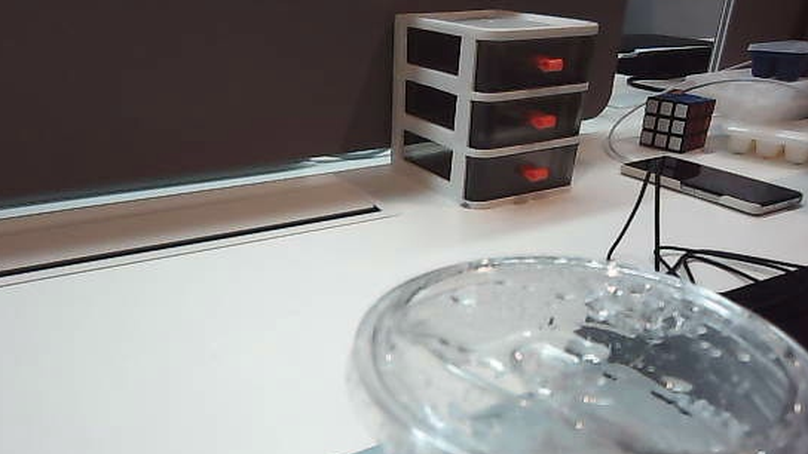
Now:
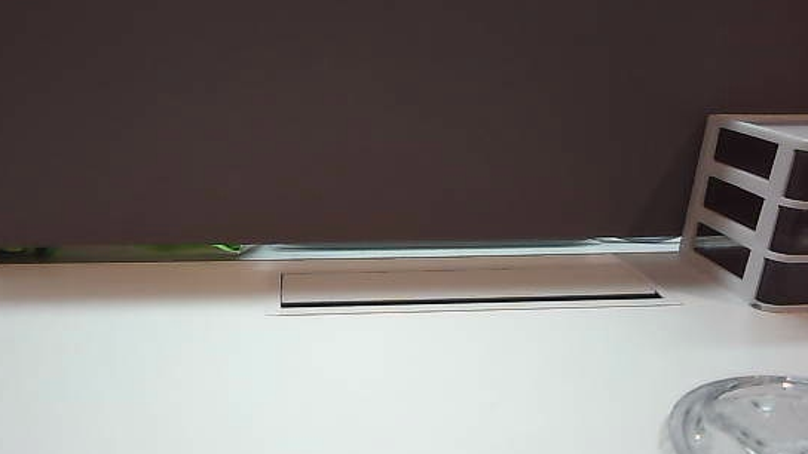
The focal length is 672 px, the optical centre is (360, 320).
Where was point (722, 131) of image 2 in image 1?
[409, 30]
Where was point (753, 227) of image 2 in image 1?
[452, 127]
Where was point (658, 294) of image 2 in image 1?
[377, 207]
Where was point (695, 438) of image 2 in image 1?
[386, 360]
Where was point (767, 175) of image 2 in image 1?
[456, 71]
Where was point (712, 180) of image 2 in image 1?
[409, 84]
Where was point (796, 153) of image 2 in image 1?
[478, 43]
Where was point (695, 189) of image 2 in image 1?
[395, 95]
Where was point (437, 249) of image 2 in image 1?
[140, 192]
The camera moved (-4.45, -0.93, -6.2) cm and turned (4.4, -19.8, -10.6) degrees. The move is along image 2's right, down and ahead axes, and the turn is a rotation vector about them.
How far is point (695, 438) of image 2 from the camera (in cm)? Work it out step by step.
Same point in image 1: (386, 360)
Lens distortion: small
Without the rotation = (386, 360) rotated by (-4.4, 19.8, 10.6) degrees = (618, 445)
Shift in x = 618 − 695 = -77 px
Pixels from centre = 618 − 360 = 258 px
Depth = (focal length × move right − pixels from centre × move ahead) / shift = (672 × (-4.45) − 258 × (-6.2)) / (-77) = (-2990.4 − (-1599.6)) / (-77) = -1390.8 / (-77) = 18.1 cm
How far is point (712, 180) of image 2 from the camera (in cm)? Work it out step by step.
Same point in image 1: (409, 84)
Lens distortion: small
Without the rotation = (409, 84) rotated by (-4.4, 19.8, 10.6) degrees = (696, 157)
Shift in y = 157 − 180 = -23 px
Pixels from centre = 157 − 320 = -163 px
Depth = (focal length × move down − pixels from centre × move ahead) / shift = (672 × (-0.93) − (-163) × (-6.2)) / (-23) = (-624.96 − 1010.6) / (-23) = -1635.56 / (-23) = 71.1 cm
